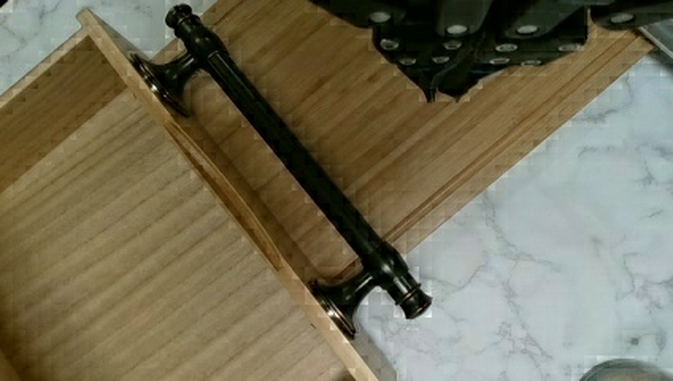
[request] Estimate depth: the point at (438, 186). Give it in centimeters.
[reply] 43.2 cm
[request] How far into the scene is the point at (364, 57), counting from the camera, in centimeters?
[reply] 45.0 cm
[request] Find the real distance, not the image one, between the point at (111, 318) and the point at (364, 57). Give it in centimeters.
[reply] 32.8 cm
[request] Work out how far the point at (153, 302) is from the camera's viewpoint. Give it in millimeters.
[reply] 440 mm
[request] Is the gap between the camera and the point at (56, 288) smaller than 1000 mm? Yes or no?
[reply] yes
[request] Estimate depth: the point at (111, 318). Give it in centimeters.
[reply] 44.2 cm
